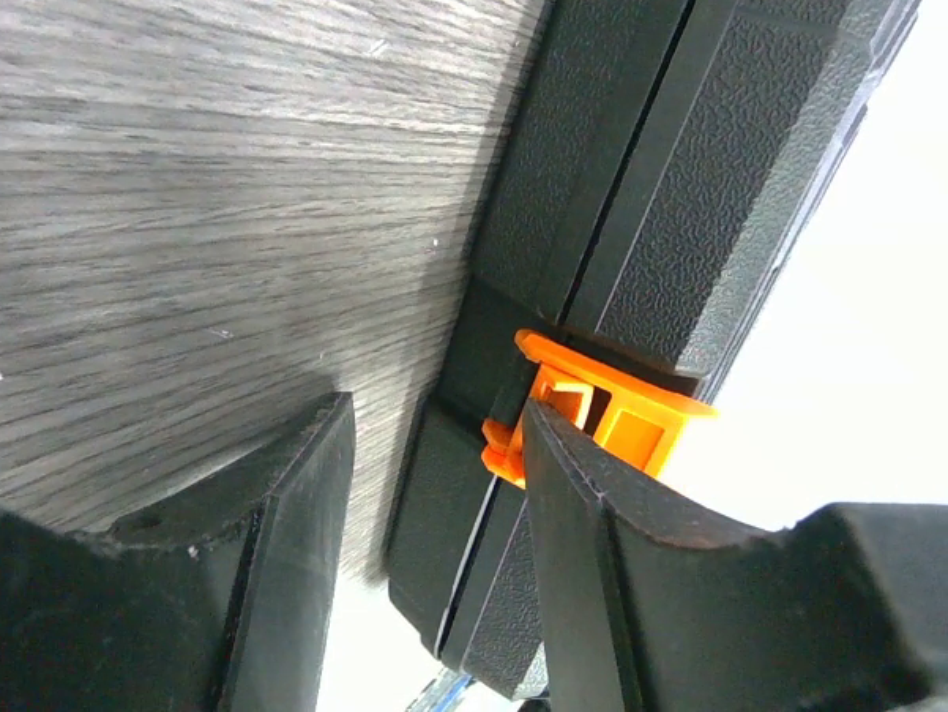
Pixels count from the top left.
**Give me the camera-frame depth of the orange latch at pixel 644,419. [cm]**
14 cm

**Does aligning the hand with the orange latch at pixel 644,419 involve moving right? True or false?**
true

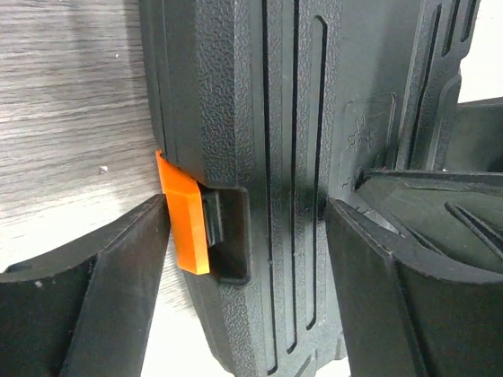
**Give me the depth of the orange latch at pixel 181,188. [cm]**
12 cm

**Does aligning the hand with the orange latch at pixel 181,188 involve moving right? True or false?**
false

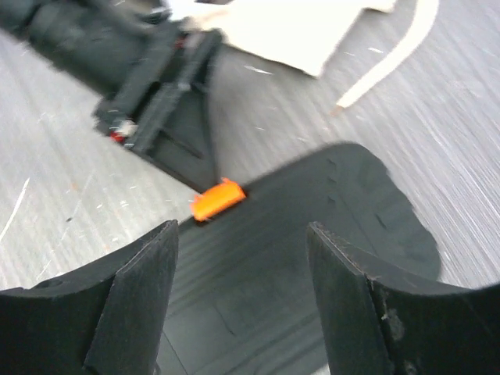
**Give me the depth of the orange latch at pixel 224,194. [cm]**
22 cm

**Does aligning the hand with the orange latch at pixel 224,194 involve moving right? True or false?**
false

